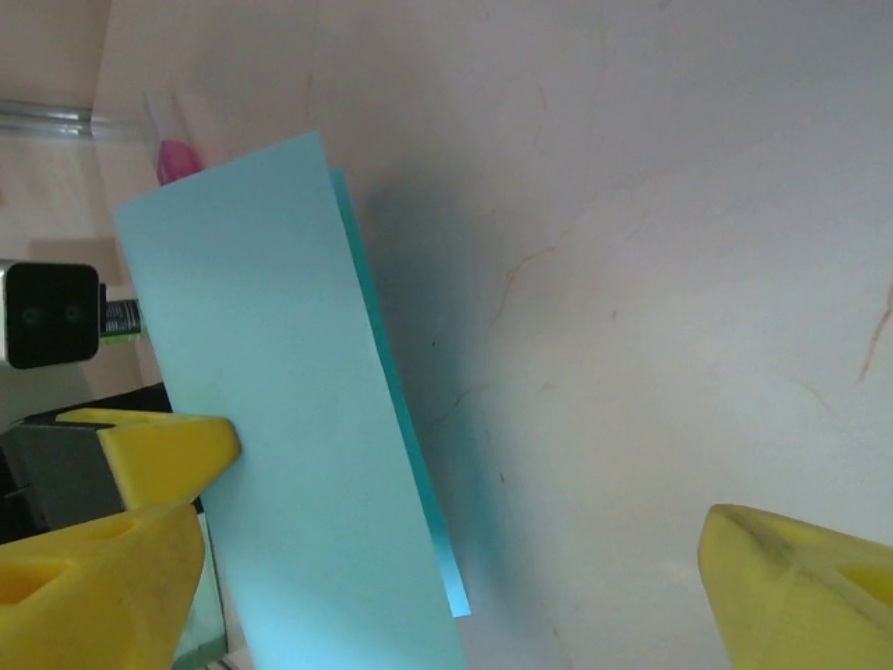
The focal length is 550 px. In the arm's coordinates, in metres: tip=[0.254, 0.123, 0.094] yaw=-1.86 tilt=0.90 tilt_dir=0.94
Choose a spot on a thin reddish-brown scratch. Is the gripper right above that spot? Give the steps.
Thin reddish-brown scratch: at (888, 313)
Where the gripper would land: (688, 423)
Offset right in the picture ≈ 0.039 m
Offset up in the picture ≈ 0.034 m
Picture right, in the arm's axes = (cos(yaw), sin(yaw)) = (cos(-1.86), sin(-1.86)) = (-0.285, -0.958)
Picture up, in the arm's axes = (-sin(yaw), cos(yaw)) = (0.958, -0.285)
Move = offset right * picture right + offset up * picture up = 0.039 * (-0.285, -0.958) + 0.034 * (0.958, -0.285) = (0.021, -0.047) m
Goal = tip + move = (0.254, 0.123) + (0.021, -0.047) = (0.275, 0.076) m
Length of the move = sqrt(0.021^2 + (-0.047)^2) = 0.051 m
Lined up (within 0.02 m)? 0.051 >= 0.02, so no
